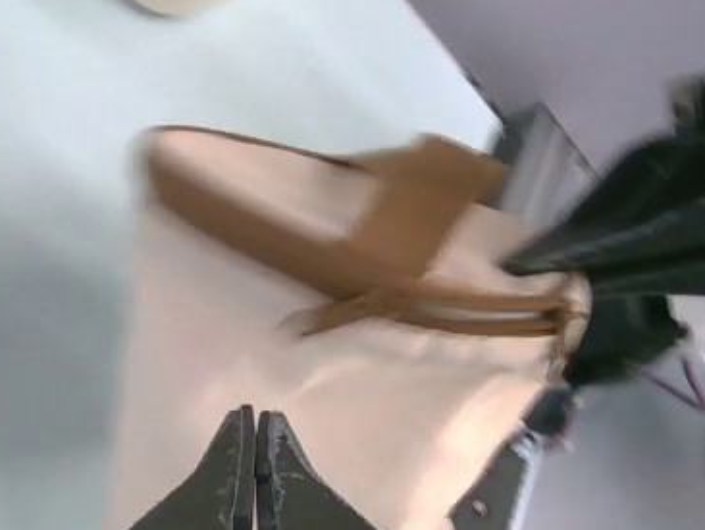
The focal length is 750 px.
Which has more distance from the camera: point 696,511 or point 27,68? The more distant is point 696,511.
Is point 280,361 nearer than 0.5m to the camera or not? yep
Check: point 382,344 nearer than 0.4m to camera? yep
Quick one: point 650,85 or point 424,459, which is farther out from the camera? Looks like point 650,85.
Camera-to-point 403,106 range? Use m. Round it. The camera is 0.67m from point 403,106.
